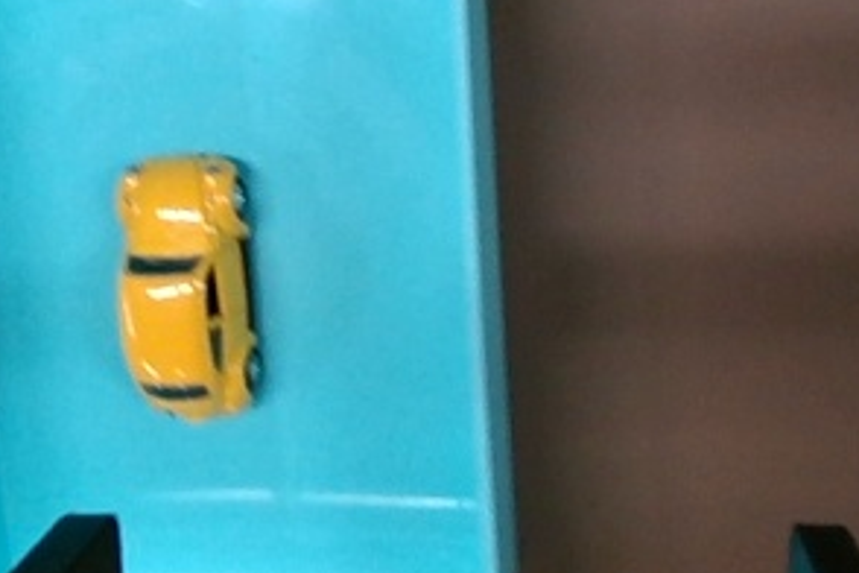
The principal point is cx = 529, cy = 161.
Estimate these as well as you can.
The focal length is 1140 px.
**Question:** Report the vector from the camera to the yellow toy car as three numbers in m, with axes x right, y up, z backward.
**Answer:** (-0.125, -0.060, -0.412)

